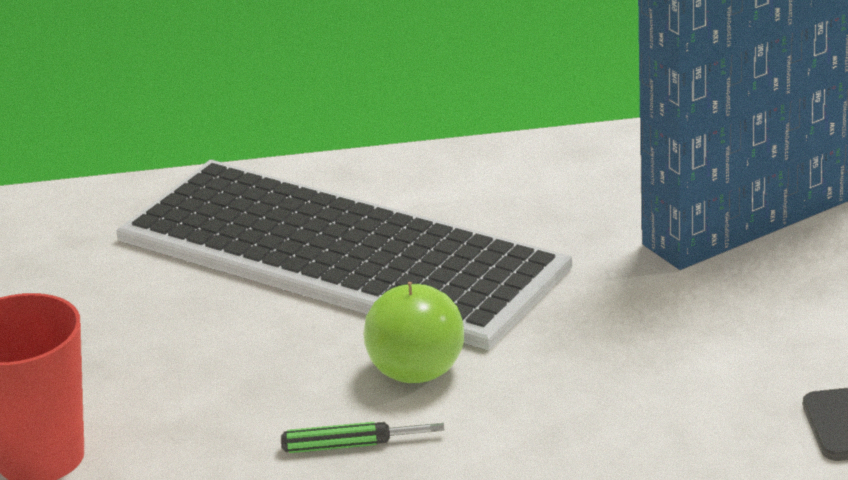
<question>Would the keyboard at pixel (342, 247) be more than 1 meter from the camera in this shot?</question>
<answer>Yes.</answer>
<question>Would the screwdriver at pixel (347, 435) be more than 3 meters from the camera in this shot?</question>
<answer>No.</answer>
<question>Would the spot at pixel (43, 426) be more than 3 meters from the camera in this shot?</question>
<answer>No.</answer>
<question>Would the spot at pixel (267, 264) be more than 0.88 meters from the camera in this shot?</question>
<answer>Yes.</answer>
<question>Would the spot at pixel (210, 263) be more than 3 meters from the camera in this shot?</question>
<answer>No.</answer>
